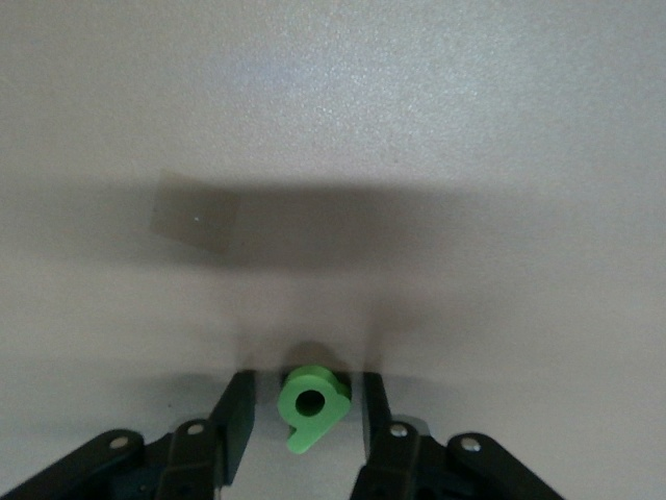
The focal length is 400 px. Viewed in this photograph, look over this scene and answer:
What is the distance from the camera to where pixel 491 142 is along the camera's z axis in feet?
0.434

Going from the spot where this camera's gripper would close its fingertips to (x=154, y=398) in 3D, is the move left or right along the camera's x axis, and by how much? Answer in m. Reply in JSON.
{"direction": "left", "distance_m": 0.062}

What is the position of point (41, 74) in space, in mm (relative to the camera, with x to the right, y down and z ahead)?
(-98, -59, 133)

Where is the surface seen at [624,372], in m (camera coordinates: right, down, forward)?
(0.108, 0.045, 0.149)

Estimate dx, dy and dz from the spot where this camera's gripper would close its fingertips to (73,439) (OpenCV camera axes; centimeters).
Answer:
(-9.9, 1.8, 0.2)

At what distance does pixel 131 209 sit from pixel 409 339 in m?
0.111

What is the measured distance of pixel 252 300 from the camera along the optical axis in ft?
0.488

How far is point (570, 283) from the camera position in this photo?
14.2 cm

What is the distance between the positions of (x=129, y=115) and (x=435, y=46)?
0.103 metres

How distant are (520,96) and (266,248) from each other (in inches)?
3.88

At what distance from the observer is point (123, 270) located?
0.486ft

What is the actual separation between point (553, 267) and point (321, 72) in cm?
10.4

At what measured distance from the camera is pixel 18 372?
16.0cm

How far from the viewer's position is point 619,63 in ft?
0.411

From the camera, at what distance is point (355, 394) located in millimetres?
156

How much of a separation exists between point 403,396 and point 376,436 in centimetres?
4.2

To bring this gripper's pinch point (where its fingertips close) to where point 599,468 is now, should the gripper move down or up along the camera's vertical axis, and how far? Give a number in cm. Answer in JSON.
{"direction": "down", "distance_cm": 2.6}

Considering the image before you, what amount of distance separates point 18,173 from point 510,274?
178 mm

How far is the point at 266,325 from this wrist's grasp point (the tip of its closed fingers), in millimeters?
38

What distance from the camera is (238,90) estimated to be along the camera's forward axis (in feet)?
0.433

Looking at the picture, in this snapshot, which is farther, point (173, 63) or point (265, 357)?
point (265, 357)

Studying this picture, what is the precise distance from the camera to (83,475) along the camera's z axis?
0.094 m

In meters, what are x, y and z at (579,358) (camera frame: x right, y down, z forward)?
(0.091, 0.040, 0.148)

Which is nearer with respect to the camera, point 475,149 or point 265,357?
point 475,149
